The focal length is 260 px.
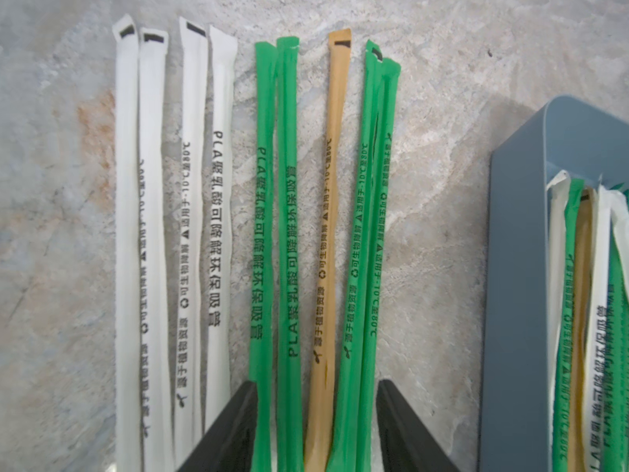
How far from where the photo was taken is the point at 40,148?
12.4 cm

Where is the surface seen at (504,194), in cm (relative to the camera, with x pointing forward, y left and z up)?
(16.2, -11.8, 2.4)

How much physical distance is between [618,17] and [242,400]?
46.4 centimetres

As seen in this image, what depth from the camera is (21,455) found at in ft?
0.33

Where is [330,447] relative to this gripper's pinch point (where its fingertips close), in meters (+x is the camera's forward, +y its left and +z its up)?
(0.029, -0.006, -0.042)

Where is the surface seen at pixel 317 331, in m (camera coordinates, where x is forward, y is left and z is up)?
(0.130, -0.002, -0.044)

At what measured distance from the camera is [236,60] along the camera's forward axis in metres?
0.16

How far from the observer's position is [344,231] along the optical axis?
0.15m

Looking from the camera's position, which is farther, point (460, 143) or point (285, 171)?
point (460, 143)

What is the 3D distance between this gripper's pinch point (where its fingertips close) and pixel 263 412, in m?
0.04

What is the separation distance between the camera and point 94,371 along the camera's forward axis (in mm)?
110

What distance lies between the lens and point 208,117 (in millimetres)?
145

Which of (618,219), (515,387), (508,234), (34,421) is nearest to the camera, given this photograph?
(34,421)

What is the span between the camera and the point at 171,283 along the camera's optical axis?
12.5cm

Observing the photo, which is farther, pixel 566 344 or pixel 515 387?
pixel 566 344

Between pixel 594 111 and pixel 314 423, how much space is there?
0.23 meters

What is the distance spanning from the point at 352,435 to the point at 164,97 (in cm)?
18.6

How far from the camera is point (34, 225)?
0.383 ft

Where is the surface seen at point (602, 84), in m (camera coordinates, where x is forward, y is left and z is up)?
(0.239, -0.264, 0.130)

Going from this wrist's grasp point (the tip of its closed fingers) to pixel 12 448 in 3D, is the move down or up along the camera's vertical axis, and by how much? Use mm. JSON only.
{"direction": "down", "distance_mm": 23}

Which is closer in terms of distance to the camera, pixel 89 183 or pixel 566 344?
pixel 89 183

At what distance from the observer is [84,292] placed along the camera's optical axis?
115 mm

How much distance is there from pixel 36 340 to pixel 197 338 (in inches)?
2.38

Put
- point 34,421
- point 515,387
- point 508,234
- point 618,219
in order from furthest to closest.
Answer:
point 618,219, point 508,234, point 515,387, point 34,421

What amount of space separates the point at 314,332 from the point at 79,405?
0.10 metres

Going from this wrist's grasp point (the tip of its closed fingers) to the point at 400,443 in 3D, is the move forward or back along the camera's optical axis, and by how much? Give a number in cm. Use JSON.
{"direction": "back", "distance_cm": 2.5}

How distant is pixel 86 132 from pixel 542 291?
227 millimetres
